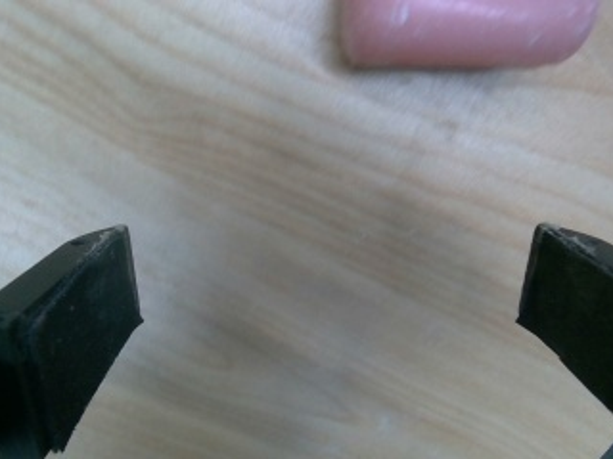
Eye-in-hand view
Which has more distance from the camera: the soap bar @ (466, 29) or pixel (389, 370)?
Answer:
Pixel (389, 370)
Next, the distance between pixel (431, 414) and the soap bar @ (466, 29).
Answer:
12.1 centimetres
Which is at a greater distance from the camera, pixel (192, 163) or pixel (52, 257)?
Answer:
Pixel (192, 163)
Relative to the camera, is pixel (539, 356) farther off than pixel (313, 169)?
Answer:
Yes
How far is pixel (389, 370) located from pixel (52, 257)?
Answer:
10.6 centimetres
